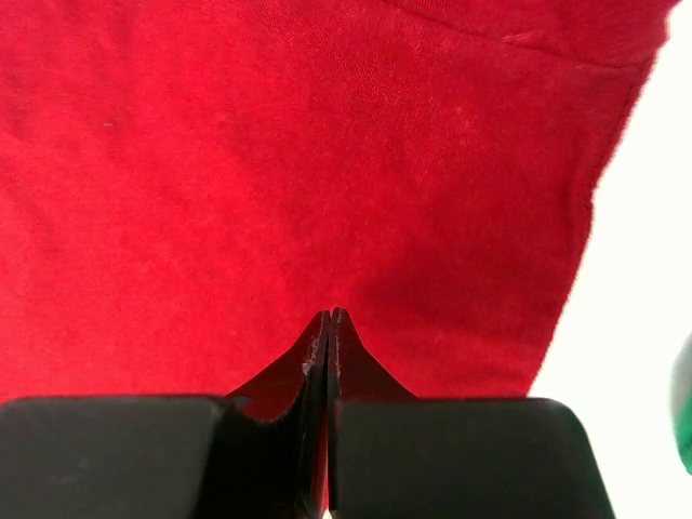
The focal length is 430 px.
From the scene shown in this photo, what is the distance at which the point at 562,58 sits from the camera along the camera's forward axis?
11.0 cm

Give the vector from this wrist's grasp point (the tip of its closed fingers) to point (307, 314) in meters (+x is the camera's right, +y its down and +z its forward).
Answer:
(-0.012, 0.002, 0.029)

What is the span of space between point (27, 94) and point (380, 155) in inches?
5.37

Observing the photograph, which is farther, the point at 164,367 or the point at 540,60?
the point at 164,367

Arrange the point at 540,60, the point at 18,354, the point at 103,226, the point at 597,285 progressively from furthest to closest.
1. the point at 18,354
2. the point at 103,226
3. the point at 597,285
4. the point at 540,60

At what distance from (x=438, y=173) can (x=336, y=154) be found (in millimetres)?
33

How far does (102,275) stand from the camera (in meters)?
0.199

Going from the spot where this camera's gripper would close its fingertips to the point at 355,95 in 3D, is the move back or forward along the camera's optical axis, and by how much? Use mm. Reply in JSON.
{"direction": "back", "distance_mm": 21}

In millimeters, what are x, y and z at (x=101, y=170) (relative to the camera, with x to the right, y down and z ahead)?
(-98, -37, 168)

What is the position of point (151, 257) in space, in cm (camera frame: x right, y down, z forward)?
(-8.5, -0.2, 18.5)

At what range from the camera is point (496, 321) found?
15.6 cm

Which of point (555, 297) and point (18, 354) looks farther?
point (18, 354)

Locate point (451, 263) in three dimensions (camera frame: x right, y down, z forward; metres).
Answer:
(0.036, 0.000, 0.148)

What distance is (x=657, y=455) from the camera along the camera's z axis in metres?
0.168

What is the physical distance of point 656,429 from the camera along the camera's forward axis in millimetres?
162

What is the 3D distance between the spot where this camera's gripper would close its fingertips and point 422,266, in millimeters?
36

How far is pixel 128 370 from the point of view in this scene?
0.233m

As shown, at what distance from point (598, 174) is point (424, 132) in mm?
51

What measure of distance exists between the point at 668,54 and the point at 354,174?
0.088 m

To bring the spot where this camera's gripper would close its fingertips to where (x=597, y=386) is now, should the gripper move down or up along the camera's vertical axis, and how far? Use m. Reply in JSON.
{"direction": "down", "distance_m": 0.027}

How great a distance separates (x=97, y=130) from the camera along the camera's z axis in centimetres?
15.9

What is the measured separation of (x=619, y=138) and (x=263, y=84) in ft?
0.344

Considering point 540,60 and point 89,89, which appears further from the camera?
point 89,89

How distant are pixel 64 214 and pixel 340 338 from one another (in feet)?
0.487

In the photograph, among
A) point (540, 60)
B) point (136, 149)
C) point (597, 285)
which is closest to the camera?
point (540, 60)

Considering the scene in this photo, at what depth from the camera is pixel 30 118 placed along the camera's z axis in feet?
0.540

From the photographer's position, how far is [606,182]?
122mm
